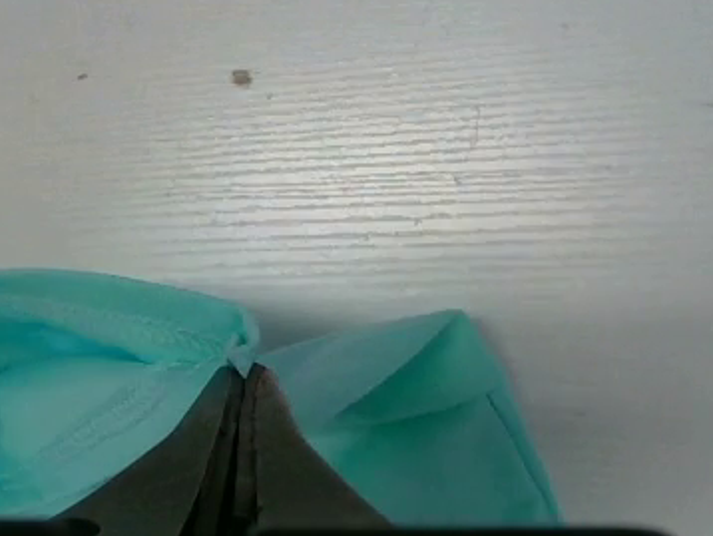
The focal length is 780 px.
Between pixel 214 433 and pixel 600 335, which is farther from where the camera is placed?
pixel 600 335

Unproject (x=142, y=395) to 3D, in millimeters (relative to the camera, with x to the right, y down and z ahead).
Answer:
(-66, 39, 233)

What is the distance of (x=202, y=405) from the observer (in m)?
0.120

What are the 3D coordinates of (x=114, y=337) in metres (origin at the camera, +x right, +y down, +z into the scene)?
(-0.073, 0.021, 0.230)

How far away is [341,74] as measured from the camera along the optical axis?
0.241 m

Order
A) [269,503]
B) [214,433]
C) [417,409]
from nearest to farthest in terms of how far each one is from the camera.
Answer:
[269,503], [214,433], [417,409]

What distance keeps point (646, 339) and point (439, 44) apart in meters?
0.106

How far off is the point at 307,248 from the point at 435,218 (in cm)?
4.0

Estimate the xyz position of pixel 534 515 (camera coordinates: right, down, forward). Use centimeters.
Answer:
(5.2, 7.3, 23.3)

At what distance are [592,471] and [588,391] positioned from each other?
24 millimetres

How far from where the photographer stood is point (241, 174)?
0.804 ft

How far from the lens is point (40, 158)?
0.252m

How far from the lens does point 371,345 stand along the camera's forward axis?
0.759 ft

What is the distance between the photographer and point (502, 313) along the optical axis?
23.8 cm

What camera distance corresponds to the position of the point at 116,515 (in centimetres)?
7.7

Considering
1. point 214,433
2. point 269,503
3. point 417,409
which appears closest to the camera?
point 269,503

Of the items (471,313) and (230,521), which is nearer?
(230,521)

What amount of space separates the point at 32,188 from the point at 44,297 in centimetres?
3.9

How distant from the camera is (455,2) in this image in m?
0.238

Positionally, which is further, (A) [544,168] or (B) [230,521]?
(A) [544,168]

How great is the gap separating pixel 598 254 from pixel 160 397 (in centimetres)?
13.6

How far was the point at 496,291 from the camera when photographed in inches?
9.37

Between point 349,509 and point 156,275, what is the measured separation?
0.590 feet
